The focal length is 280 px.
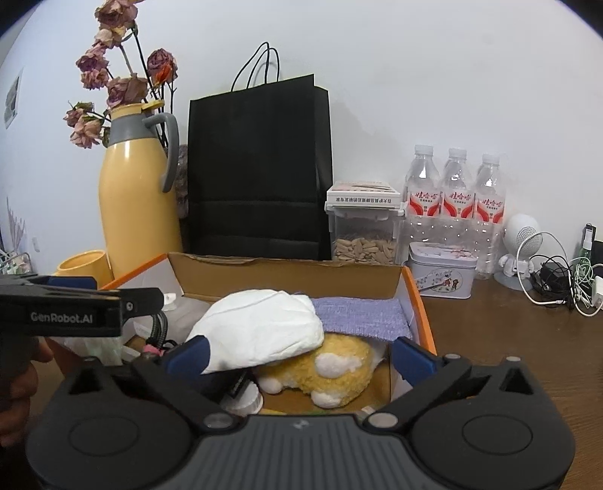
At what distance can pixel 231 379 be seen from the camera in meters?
0.195

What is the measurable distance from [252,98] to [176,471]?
47.7 centimetres

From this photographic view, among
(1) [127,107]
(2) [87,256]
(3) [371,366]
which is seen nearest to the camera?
(3) [371,366]

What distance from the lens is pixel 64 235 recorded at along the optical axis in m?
0.859

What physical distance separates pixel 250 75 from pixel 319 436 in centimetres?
59.4

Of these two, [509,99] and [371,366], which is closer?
[371,366]

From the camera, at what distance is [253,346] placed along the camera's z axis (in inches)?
7.40

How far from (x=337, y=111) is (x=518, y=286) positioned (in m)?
0.456

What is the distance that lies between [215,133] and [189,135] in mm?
59

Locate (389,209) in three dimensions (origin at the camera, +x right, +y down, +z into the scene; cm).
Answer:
(11.8, -8.3, 35.6)

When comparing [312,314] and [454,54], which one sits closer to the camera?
[312,314]

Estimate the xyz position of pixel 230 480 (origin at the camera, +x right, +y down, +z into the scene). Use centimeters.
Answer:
(-1.2, 3.6, 3.8)

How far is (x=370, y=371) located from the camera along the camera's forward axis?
0.655 ft

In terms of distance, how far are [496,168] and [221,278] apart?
0.477 meters

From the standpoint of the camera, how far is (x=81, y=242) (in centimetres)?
82.5

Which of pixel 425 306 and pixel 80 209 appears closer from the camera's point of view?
pixel 425 306

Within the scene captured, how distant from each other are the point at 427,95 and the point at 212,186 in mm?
420

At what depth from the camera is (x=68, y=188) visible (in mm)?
759

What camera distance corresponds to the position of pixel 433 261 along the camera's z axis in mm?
366

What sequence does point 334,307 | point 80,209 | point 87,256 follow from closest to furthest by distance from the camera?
1. point 334,307
2. point 87,256
3. point 80,209

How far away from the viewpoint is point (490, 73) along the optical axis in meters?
0.328

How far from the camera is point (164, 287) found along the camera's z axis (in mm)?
354

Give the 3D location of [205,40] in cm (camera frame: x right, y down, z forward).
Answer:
(-21.9, -52.6, 44.8)
